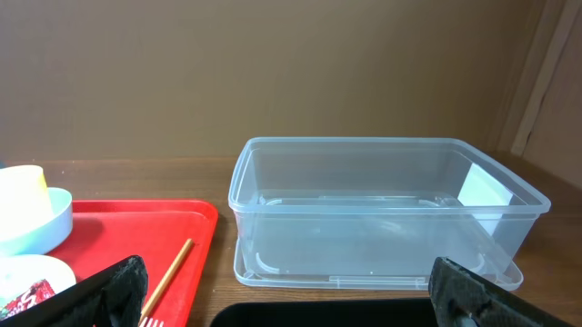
Query: Estimate how much forward motion is left before the fingertips draw even with the tub at (x=382, y=209). Measure in mm. Return JSON.
Result: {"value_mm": 158}
Query: In the left-right direction, how far is the tub at (x=382, y=209) from the fingers? Measure in mm. Return JSON. Positive means right.
Result: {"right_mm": 86}
